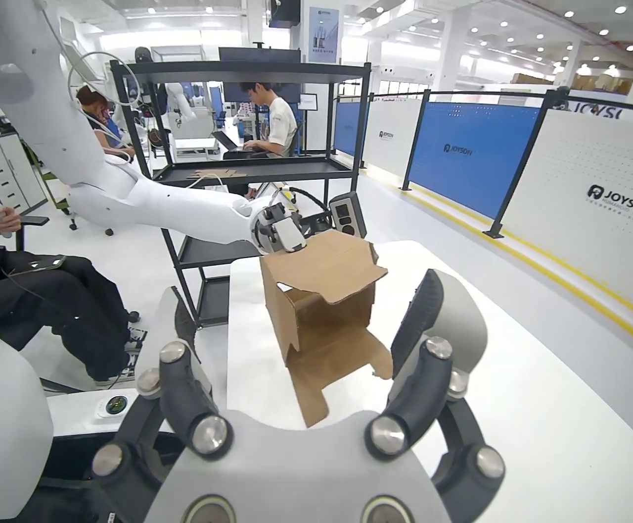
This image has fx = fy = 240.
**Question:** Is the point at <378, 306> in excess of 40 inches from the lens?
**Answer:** No.

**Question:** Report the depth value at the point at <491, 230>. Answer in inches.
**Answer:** ~79.8 inches.

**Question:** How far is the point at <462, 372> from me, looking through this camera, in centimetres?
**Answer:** ~7.8 centimetres.

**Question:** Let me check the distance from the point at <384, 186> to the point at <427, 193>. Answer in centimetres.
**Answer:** ~54.1 centimetres.

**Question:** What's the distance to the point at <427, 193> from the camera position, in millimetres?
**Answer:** ~2835 millimetres.

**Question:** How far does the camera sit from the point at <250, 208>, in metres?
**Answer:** ~0.411 metres.

